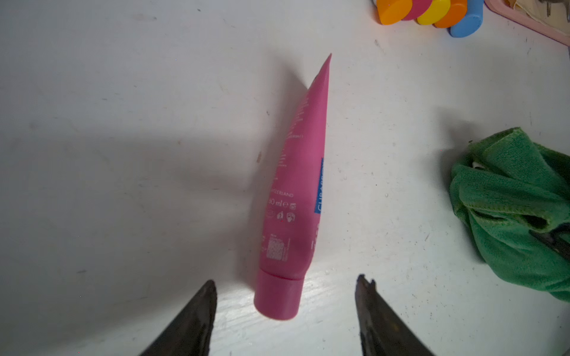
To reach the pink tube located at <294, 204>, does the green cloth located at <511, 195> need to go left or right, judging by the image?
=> left
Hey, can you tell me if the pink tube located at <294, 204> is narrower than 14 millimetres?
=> No
